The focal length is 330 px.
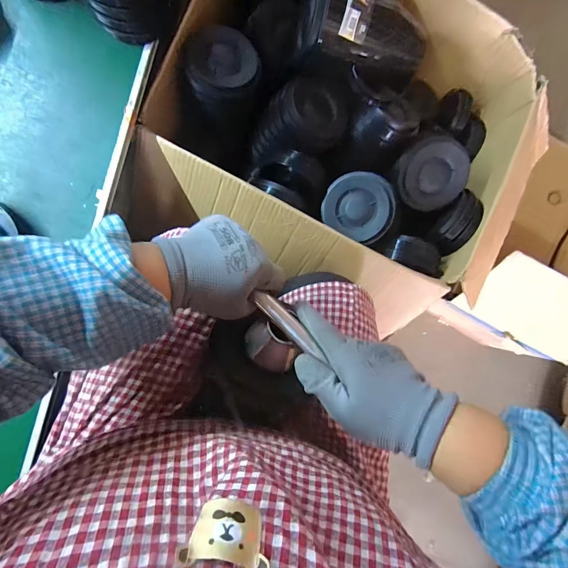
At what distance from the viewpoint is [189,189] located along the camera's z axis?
0.540 meters

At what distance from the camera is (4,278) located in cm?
20.3

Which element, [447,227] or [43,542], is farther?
[447,227]

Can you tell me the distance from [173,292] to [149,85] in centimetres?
39.4

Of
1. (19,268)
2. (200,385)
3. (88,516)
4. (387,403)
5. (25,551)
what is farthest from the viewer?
(200,385)

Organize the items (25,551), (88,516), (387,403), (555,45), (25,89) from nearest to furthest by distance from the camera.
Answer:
(25,551) → (88,516) → (387,403) → (25,89) → (555,45)

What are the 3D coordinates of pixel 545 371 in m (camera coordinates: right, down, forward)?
(1.040, 0.346, 1.300)

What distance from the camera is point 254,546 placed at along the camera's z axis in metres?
0.167

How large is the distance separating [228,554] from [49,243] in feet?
0.701

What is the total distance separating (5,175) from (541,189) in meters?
1.296

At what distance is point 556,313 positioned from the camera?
98.1 cm

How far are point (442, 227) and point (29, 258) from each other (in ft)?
1.979

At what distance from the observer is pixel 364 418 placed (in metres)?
0.248

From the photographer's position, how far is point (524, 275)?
1032mm

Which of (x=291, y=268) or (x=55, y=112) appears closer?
(x=55, y=112)

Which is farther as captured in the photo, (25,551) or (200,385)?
(200,385)

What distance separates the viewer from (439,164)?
1.854 feet

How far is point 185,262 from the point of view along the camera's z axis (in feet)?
0.878

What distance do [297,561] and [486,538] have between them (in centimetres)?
14.8

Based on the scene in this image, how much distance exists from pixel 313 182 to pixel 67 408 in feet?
1.636

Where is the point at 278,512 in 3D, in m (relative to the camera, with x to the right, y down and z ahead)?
(-0.003, 0.134, 0.191)

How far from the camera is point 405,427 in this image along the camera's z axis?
0.242 m

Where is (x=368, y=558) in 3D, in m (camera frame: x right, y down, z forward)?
(0.052, 0.171, 0.203)
